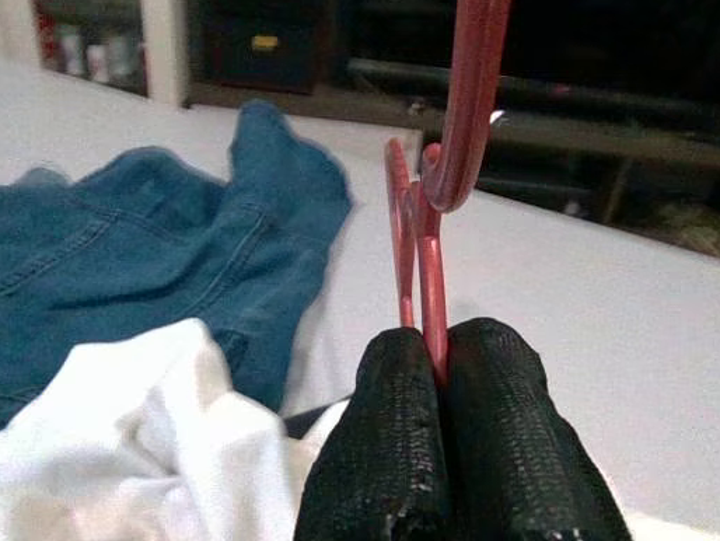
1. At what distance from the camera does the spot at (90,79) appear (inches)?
Around 51.9in.
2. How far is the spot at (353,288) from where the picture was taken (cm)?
Estimated at 39.0cm.
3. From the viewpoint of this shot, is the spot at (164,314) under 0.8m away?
yes
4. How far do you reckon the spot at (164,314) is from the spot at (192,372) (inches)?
They're about 4.9in apart.
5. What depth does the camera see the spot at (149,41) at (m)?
Estimated at 1.230m.
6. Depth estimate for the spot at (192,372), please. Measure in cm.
I'd estimate 21.2cm.
